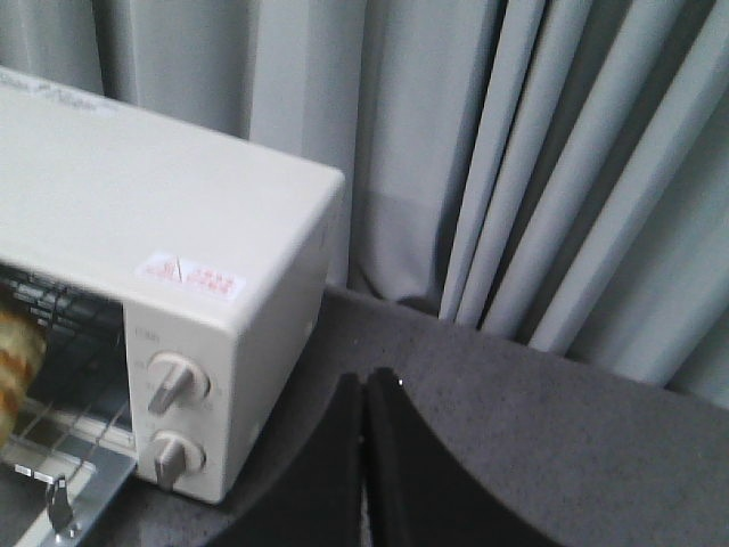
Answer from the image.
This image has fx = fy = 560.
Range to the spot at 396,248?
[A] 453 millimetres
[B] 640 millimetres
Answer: B
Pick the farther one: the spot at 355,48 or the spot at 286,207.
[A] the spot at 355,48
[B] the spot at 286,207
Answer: A
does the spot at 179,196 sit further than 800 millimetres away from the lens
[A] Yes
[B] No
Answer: B
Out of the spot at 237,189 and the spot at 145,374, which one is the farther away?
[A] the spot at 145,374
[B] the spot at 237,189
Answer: B
